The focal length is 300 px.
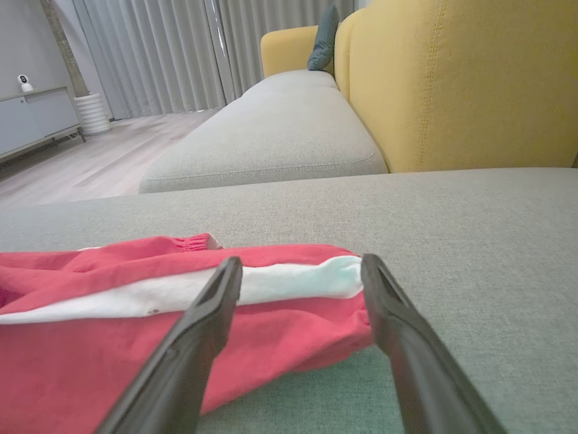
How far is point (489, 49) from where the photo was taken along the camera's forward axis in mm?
442

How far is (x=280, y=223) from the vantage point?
30.8 centimetres

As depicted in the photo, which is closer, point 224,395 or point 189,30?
point 224,395

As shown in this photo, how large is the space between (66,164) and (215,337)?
277.7cm

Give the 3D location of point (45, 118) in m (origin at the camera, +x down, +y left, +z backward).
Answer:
(-0.813, 2.012, -2.508)

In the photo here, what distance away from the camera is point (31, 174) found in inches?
84.30

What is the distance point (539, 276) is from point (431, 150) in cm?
37.2

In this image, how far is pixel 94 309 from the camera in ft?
0.517

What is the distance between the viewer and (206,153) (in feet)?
2.263

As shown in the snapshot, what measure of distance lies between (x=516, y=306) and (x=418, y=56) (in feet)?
1.481

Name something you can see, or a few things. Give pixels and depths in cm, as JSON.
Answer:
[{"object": "teal pillow", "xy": [323, 39], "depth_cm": 220.7}]

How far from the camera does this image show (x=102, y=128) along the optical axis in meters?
3.207

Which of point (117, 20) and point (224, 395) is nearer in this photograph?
point (224, 395)

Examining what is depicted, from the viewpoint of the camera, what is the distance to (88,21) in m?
3.475

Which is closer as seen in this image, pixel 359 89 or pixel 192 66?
pixel 359 89

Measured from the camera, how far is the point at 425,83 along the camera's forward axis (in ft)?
1.624

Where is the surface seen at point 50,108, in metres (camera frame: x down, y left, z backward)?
(-0.915, 2.006, -2.563)

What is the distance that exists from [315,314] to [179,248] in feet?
0.405
